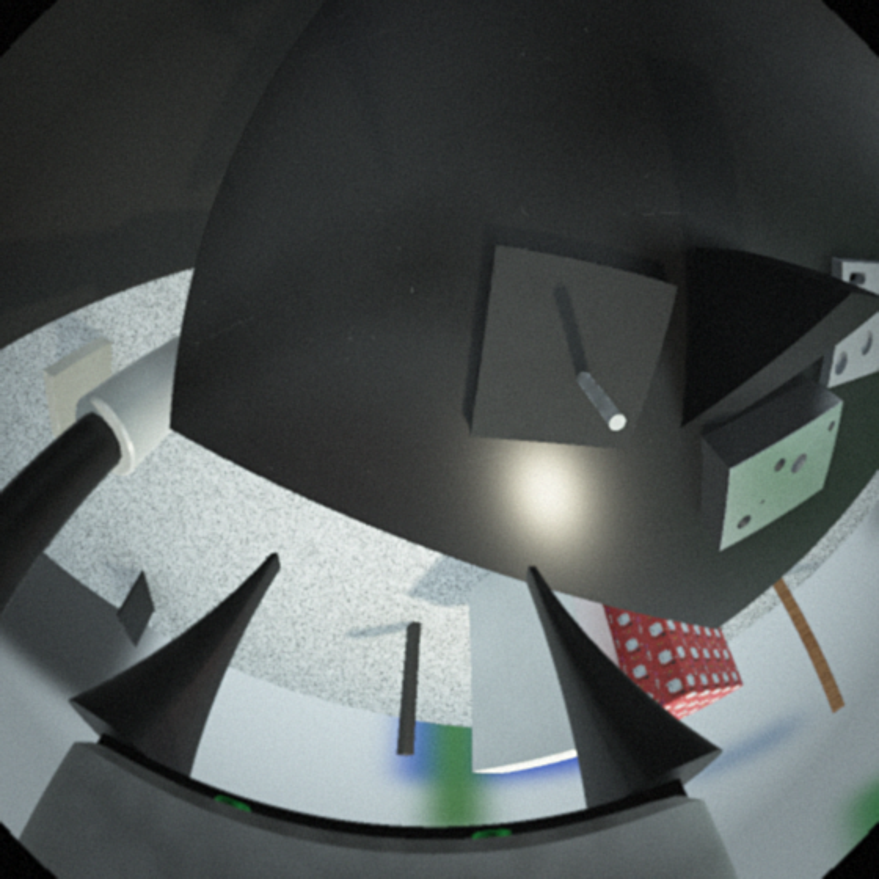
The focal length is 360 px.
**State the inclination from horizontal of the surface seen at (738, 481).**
1°

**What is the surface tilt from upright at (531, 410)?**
90°

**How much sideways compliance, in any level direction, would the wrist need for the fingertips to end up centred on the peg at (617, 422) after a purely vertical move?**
4.0 inches

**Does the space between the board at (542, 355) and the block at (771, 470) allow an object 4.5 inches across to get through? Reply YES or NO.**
NO

